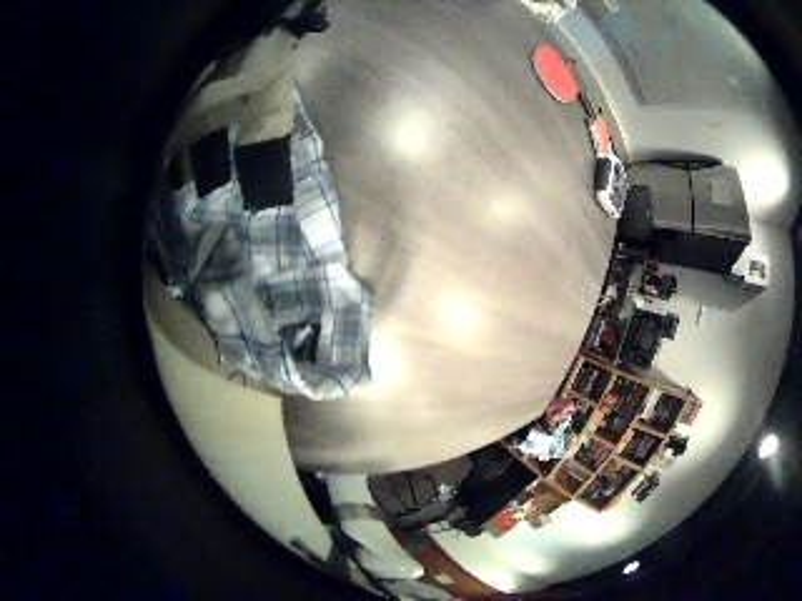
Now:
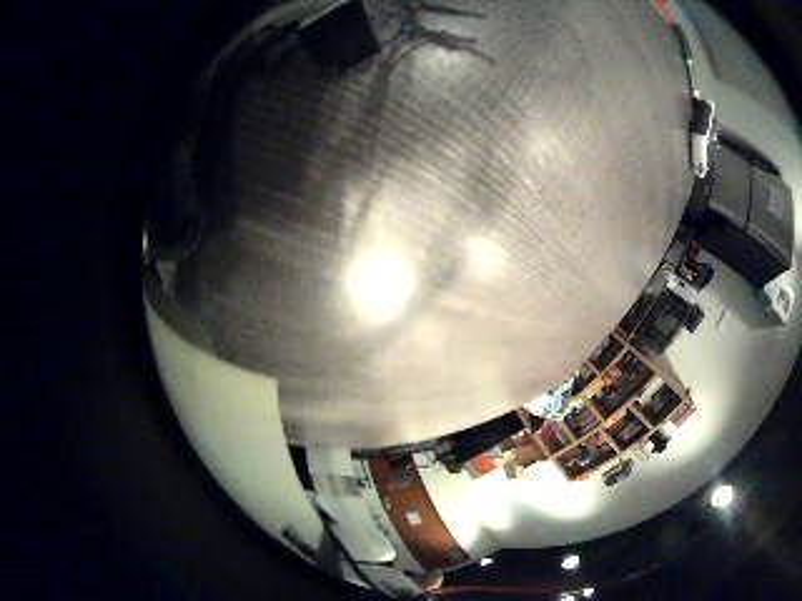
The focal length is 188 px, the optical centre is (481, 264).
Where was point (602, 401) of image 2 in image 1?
[608, 430]
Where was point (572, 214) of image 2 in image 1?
[487, 290]
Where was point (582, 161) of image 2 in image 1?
[485, 266]
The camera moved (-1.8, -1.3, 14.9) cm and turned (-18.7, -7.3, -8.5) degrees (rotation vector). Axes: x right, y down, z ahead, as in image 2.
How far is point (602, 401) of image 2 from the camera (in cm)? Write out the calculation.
Same point in image 1: (608, 430)
Lens distortion: too large to triangulate
Depth ≈ 144.3 cm
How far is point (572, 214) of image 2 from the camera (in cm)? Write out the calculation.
Same point in image 1: (487, 290)
Lens distortion: too large to triangulate
Depth ≈ 11.7 cm
